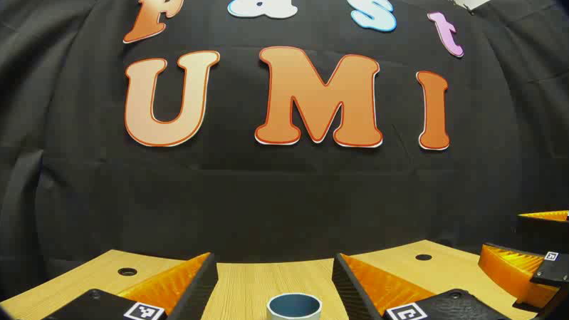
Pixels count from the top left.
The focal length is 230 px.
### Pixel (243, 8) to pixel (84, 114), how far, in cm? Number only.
68.7

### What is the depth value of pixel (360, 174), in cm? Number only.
64.5

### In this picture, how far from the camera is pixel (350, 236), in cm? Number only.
64.7

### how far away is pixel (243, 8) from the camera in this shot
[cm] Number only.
59.5

